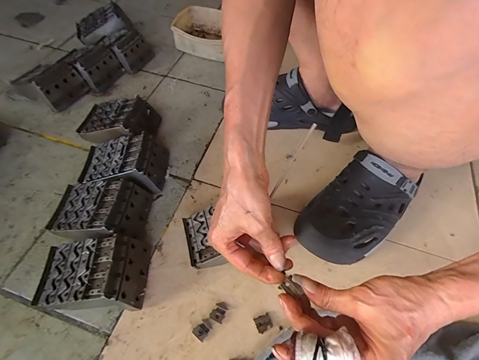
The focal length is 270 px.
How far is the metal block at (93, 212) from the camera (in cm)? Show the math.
Edges: (52, 216), (150, 212)
Physical size ≈ 14.9 cm
Apparent size = √((150 - 52)² + (216 - 212)²) = 98 px
Depth = focal length · physical size / apparent size = 270 · 14.9 / 98 = 41.1 cm
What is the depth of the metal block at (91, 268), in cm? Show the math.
Edges: (41, 275), (148, 276)
Physical size ≈ 14.3 cm
Apparent size = √((148 - 41)² + (276 - 275)²) = 107 px
Depth = focal length · physical size / apparent size = 270 · 14.3 / 107 = 36.1 cm
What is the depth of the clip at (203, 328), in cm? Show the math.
Edges: (194, 335), (210, 319)
Physical size ≈ 3.0 cm
Apparent size = √((210 - 194)² + (335 - 319)²) = 23 px
Depth = focal length · physical size / apparent size = 270 · 3.0 / 23 = 35.2 cm
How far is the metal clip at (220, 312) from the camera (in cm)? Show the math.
Edges: (224, 302), (214, 320)
Physical size ≈ 2.9 cm
Apparent size = √((224 - 214)² + (320 - 302)²) = 21 px
Depth = focal length · physical size / apparent size = 270 · 2.9 / 21 = 37.3 cm
